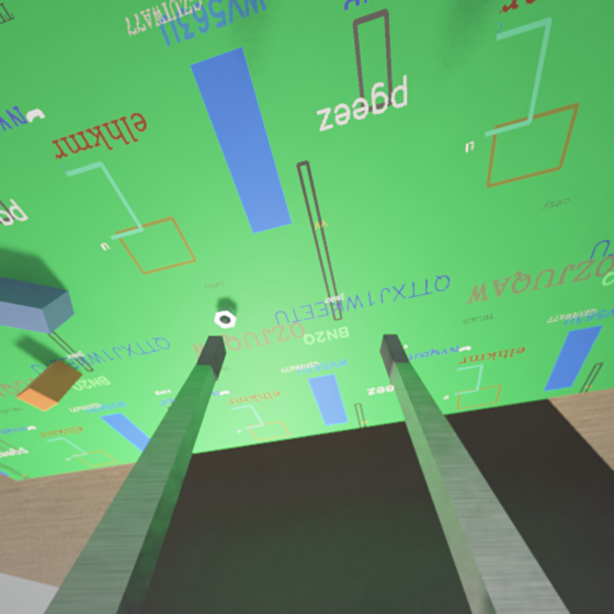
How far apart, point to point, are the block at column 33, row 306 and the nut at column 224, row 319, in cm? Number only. 15.8
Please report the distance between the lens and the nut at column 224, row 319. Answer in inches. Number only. 10.6
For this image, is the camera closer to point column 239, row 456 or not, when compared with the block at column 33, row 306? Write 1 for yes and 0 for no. 0
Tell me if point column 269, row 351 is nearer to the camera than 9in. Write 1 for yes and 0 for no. 0
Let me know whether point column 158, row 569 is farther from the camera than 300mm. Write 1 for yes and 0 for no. 1
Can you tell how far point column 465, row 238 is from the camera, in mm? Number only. 229
